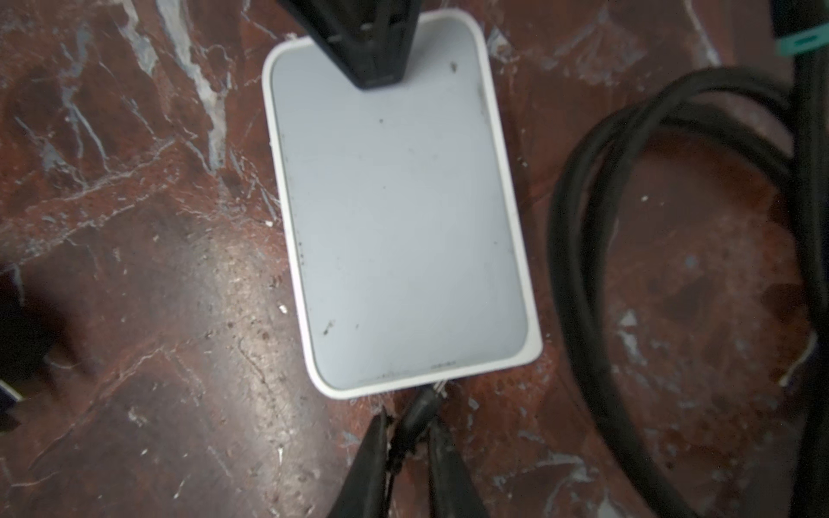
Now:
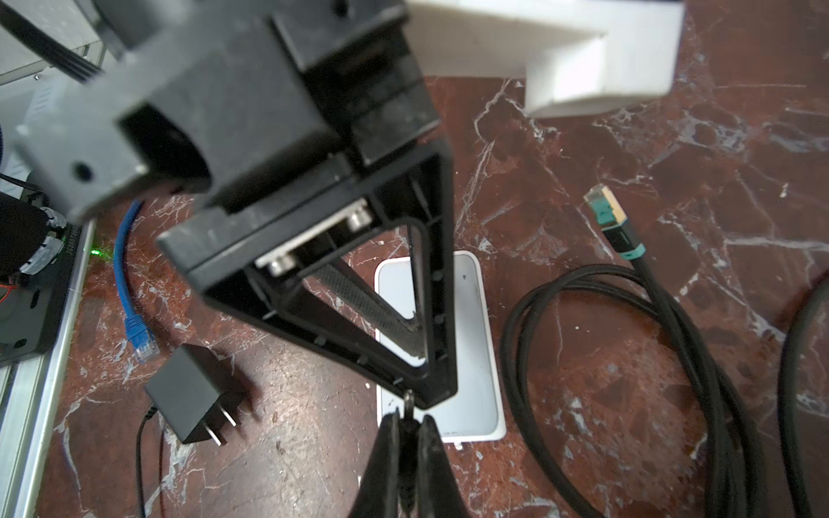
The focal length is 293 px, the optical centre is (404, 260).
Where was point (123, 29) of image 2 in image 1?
moved
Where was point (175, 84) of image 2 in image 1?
out of view
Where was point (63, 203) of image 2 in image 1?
moved
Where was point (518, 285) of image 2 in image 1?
[553, 123]
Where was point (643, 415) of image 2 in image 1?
[725, 330]
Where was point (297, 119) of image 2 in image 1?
out of view
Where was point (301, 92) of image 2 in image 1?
out of view
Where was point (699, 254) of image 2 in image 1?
out of view
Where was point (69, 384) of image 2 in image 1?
out of view
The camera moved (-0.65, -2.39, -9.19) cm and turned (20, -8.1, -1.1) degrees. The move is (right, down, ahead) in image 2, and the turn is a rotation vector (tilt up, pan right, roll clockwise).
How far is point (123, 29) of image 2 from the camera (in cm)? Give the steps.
In image 1: it moved, so can't triangulate
Depth by eye ≈ 6.1 cm
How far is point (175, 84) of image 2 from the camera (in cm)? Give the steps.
In image 1: out of view, so can't triangulate
Depth by eye ≈ 4.4 cm
